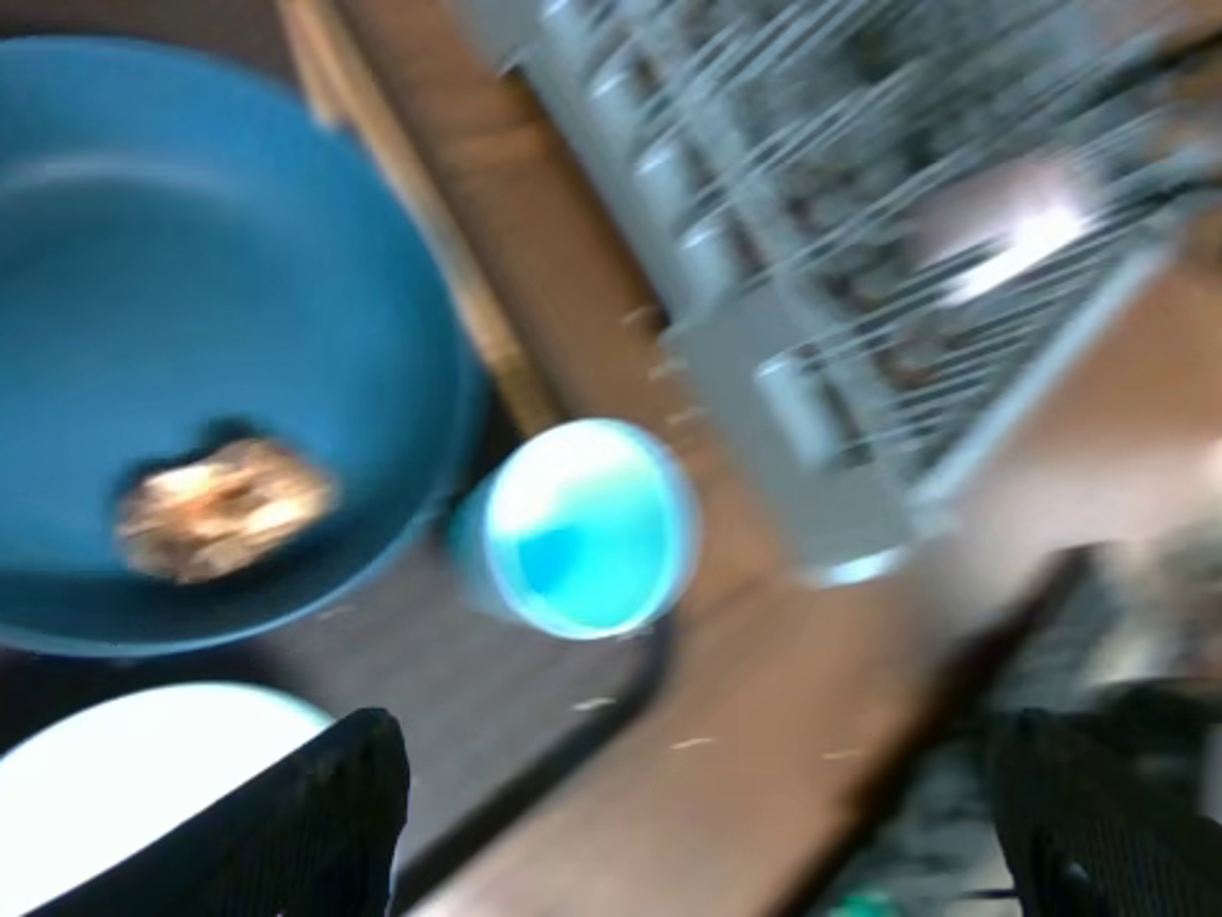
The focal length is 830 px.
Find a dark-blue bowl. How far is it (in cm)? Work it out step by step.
Location: (164, 281)
Edge pixels: (183, 52), (183, 648)
Size in the image = 648 - 52 = 596 px
Physical size ≈ 20.1 cm
Distance from the camera = focal length · physical size / size in the image = 830 · 20.1 / 596 = 28.0 cm
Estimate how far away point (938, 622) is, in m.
0.522
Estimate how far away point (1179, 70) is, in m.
0.348
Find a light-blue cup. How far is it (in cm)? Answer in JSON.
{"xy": [576, 523], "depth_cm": 34.9}
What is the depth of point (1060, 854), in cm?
8.2
